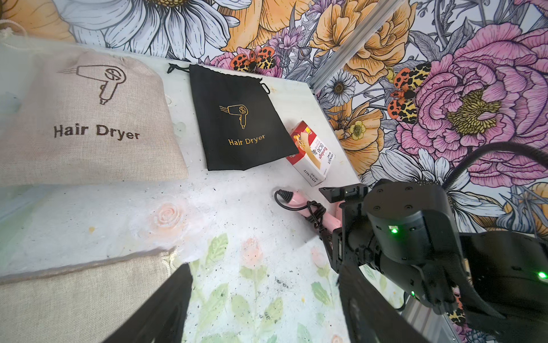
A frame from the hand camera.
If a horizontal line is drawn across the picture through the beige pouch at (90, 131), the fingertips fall below it.
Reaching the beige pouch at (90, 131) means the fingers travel 8.2 inches to the left, 0.8 inches up and 6.1 inches forward.
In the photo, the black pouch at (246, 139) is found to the left of the gripper.
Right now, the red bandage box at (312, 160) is 16.1 inches from the gripper tips.
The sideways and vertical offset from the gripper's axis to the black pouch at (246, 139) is 2.0 inches to the left and 2.4 inches down.
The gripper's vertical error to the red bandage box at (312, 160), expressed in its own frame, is 4.6 inches down.
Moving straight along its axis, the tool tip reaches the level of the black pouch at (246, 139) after 14.1 inches.
